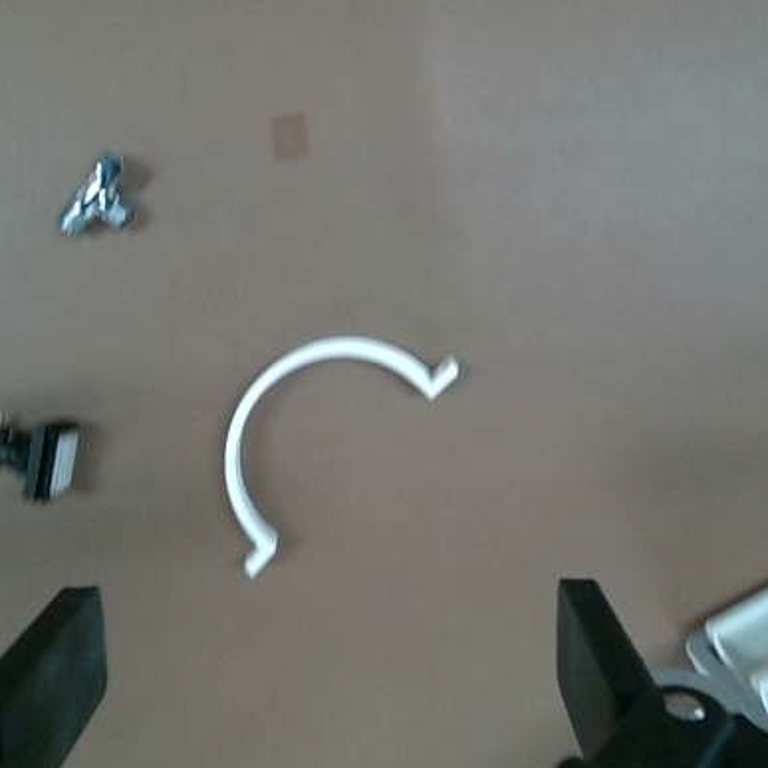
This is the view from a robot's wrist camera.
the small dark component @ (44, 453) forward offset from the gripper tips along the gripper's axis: 0.324 metres.
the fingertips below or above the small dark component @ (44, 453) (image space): Below.
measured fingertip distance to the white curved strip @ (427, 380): 0.356 metres.
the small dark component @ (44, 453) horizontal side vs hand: Left.
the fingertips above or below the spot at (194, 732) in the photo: Above.
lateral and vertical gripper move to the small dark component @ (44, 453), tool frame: 0.208 metres left, 0.060 metres down.
